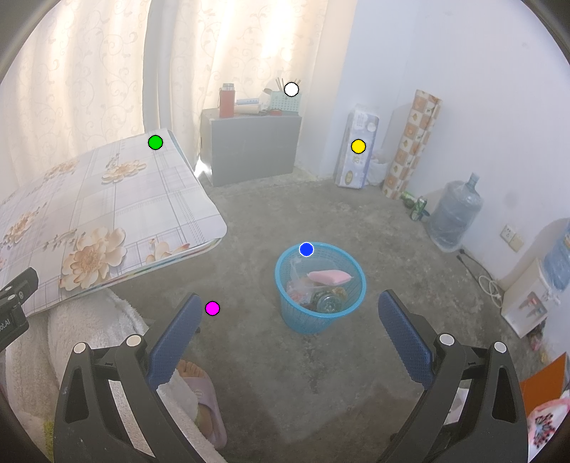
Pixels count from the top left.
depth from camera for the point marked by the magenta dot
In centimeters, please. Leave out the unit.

62.0

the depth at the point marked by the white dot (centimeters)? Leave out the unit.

101.9

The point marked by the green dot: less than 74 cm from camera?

yes

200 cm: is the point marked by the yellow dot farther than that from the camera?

no

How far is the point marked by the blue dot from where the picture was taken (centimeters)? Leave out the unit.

58.8

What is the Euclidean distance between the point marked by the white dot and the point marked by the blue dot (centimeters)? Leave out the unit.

94.0

